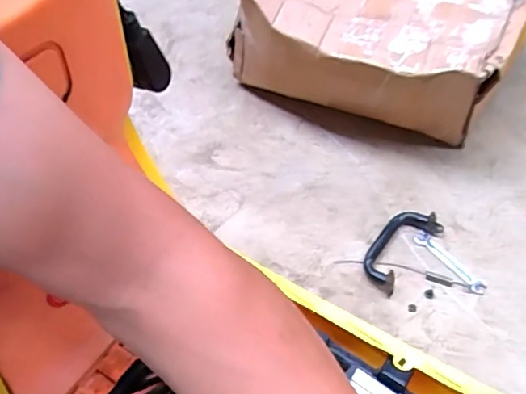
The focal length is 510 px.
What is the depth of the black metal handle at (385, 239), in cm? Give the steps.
Opposite edges: (432, 212), (373, 284)
Actual span across the view ≈ 14.4 cm
Span in pixels = √((432 − 373)² + (284 − 212)²) = 93 px
Distance = focal length × actual span / span in pixels = 510 × 14.4 / 93 = 79.0 cm
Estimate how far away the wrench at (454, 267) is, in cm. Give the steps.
Opposite edges: (417, 234), (482, 295)
Actual span across the view ≈ 13.6 cm
Span in pixels = √((482 − 417)² + (295 − 234)²) = 89 px
Distance = focal length × actual span / span in pixels = 510 × 13.6 / 89 = 77.9 cm
